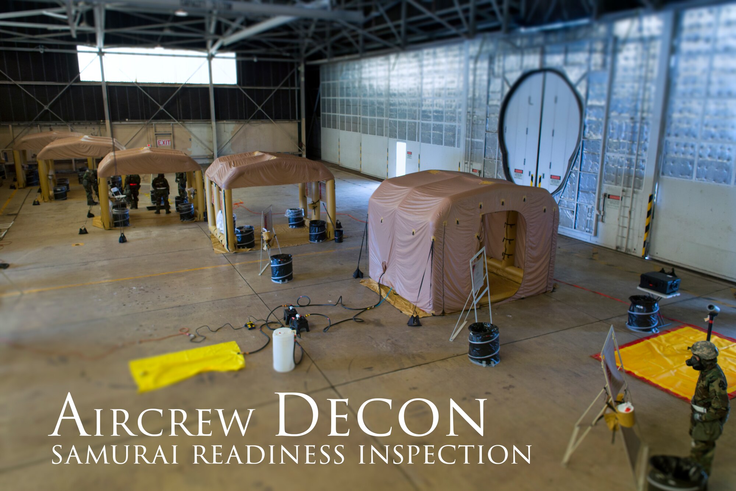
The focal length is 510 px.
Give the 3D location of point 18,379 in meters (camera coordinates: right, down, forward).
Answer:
(-1.98, 0.76, 2.89)

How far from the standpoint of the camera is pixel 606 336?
967cm

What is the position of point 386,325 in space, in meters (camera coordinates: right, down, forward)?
(0.37, 1.58, 10.06)

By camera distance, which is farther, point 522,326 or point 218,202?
point 218,202

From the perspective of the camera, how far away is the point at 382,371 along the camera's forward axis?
831cm

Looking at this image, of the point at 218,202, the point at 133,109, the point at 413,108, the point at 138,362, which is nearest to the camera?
the point at 138,362

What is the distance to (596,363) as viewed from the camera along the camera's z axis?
866cm

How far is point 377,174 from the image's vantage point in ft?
93.3

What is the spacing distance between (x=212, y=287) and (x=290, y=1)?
44.0 ft

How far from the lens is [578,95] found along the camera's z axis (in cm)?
1539

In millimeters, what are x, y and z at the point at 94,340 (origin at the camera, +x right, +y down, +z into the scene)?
(-1639, 566, 3051)

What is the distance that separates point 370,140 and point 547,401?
74.8ft

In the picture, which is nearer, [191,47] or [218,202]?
[218,202]

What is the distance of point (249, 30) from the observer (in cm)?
2267

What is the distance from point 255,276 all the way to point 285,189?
39.9 feet

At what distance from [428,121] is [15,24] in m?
18.7

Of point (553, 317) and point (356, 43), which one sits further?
point (356, 43)

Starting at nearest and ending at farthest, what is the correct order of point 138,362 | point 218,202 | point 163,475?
point 138,362, point 163,475, point 218,202

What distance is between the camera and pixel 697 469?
204 inches

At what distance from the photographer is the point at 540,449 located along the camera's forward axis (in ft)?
21.3

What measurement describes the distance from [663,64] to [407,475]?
476 inches

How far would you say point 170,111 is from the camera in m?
31.1

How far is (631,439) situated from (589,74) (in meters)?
12.3
